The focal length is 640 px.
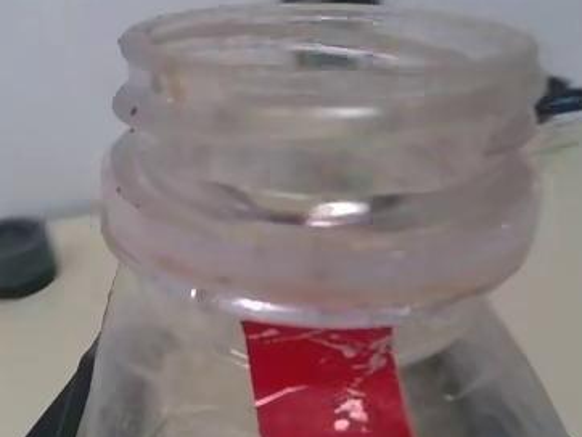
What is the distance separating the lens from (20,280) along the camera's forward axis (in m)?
0.422

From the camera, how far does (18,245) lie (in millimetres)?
426

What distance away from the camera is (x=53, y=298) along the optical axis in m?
0.425

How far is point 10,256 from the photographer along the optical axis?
0.418 m

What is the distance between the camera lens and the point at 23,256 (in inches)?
16.55
